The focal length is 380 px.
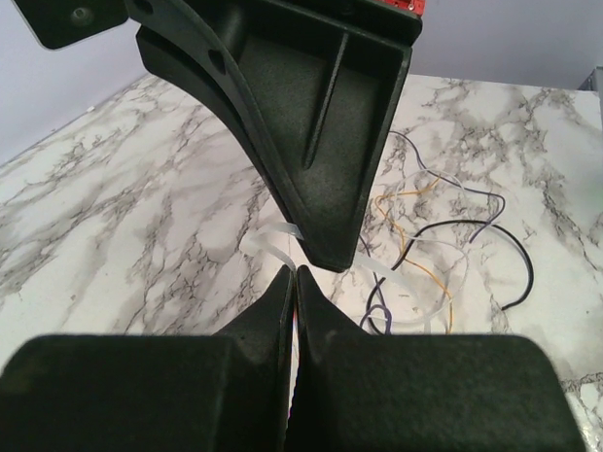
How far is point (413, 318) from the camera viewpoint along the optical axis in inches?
11.58

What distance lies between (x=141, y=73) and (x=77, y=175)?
339 mm

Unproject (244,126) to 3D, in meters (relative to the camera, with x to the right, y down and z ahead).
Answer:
(-0.021, -0.036, 0.138)

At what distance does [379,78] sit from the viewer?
137mm

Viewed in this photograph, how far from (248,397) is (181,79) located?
0.142m

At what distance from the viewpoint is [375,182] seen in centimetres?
41.4

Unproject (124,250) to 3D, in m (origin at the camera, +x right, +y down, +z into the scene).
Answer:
(-0.177, 0.024, 0.378)

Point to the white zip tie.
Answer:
[264, 242]

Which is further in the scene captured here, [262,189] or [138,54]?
[138,54]

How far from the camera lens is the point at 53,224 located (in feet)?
1.371

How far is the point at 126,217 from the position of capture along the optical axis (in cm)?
41.3

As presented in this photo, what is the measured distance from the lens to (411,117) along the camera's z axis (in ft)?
1.648

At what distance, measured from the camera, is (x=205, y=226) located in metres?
0.391

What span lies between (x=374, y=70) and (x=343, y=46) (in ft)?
0.049

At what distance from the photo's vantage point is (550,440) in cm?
2.9

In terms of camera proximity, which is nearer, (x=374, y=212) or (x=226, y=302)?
(x=226, y=302)

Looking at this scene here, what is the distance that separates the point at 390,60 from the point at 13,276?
0.406 meters

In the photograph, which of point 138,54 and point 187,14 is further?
point 138,54
